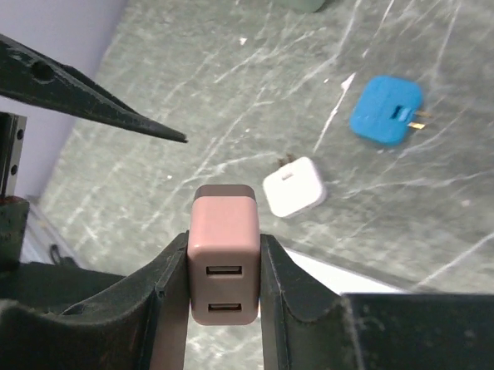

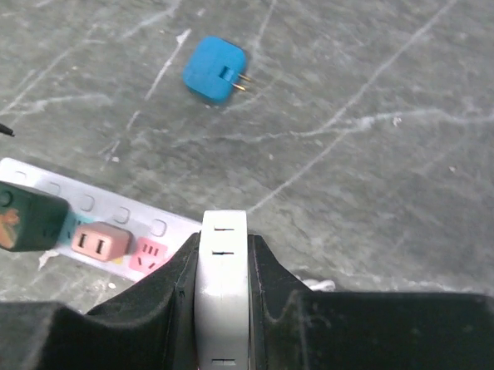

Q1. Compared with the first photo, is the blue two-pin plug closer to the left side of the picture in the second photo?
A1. yes

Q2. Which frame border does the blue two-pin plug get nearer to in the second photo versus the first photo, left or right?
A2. left

